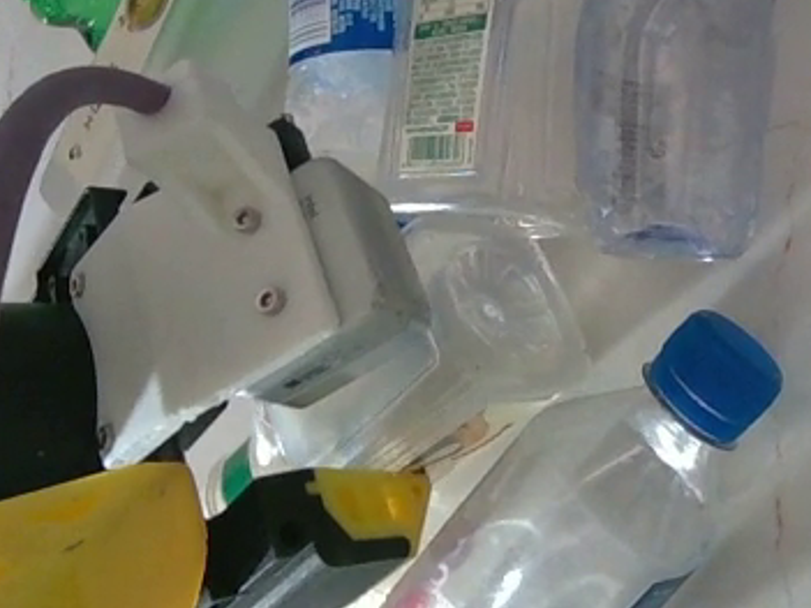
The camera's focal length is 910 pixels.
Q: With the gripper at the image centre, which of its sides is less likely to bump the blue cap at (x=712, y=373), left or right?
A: left
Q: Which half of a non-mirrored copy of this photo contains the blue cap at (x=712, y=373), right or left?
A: right
